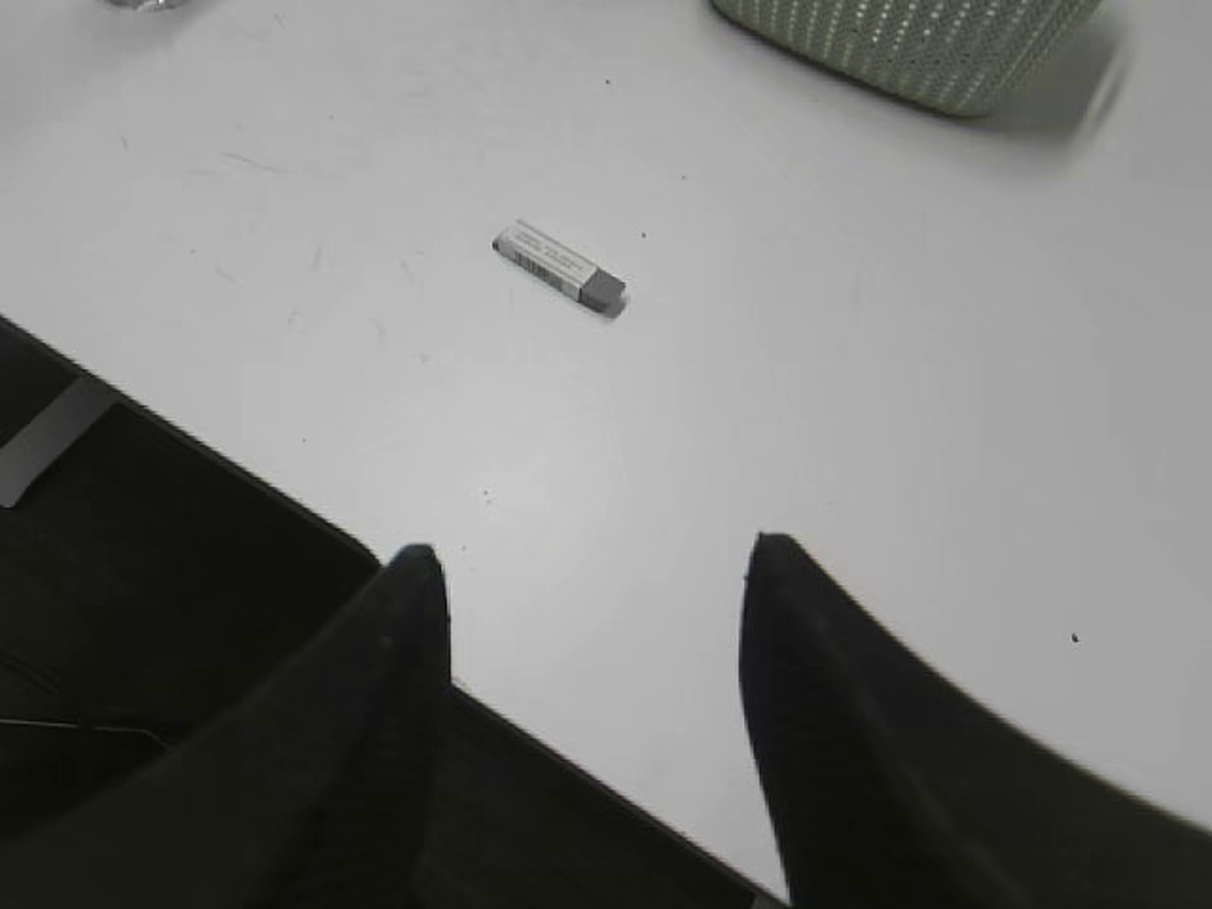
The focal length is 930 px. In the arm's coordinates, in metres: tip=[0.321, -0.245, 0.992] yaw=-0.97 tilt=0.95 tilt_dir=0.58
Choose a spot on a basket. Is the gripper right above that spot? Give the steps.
Basket: pixel (949, 55)
Spot straight below the gripper: (580, 821)
Offset right in the image ≈ 0.174 m
Offset up in the image ≈ 0.322 m
Image right, in the arm's axes = (cos(yaw), sin(yaw)) = (cos(-0.97), sin(-0.97)) = (0.565, -0.825)
Image up, in the arm's axes = (-sin(yaw), cos(yaw)) = (0.825, 0.565)
Move = offset right × image right + offset up × image up = 0.174 × (0.565, -0.825) + 0.322 × (0.825, 0.565) = (0.364, 0.038) m
Goal = tip + move = (0.321, -0.245) + (0.364, 0.038) = (0.685, -0.207) m
Length of the move = √(0.364² + 0.038²) = 0.366 m
Lined up (within 0.02 m)? 0.366 ≥ 0.02, so no
